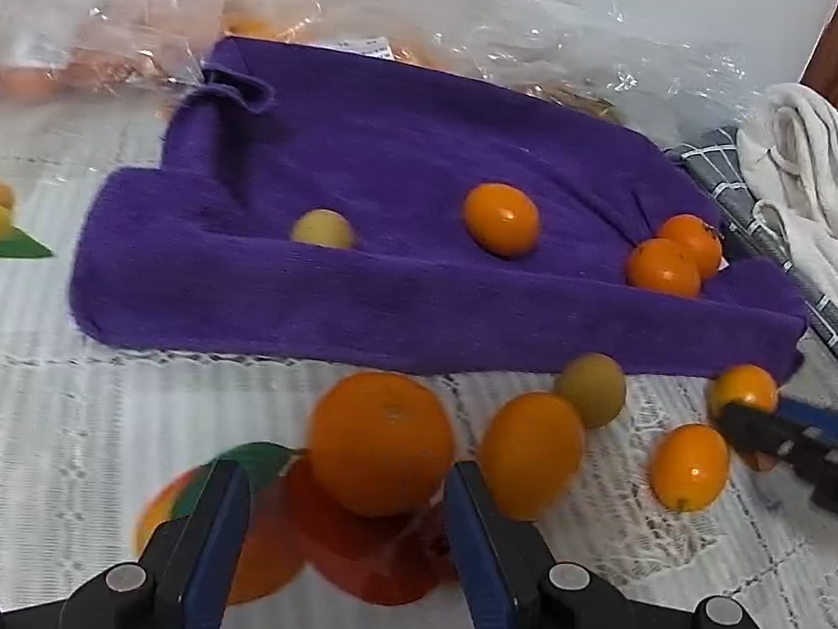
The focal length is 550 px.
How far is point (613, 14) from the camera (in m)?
0.340
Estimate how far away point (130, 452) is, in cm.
14.0
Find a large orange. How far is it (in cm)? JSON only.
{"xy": [382, 442], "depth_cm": 13.3}
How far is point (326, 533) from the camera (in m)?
0.139
